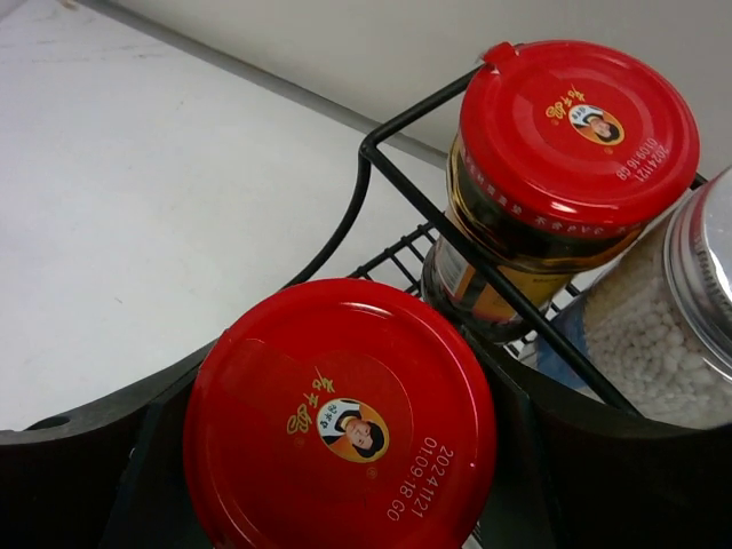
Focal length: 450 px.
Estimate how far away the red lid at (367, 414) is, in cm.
9.3
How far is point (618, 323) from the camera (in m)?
0.123
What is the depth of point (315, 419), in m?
0.091
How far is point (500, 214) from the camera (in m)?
0.124
